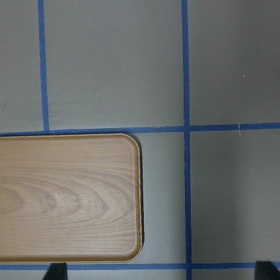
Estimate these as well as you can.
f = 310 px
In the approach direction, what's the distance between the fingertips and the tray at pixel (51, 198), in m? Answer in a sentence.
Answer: In the gripper's forward direction, the gap from the tips to the tray at pixel (51, 198) measures 0.374m.
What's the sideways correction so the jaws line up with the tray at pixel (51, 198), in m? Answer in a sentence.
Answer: The side-to-side move that centers the gripper on the tray at pixel (51, 198) is 0.161m left.
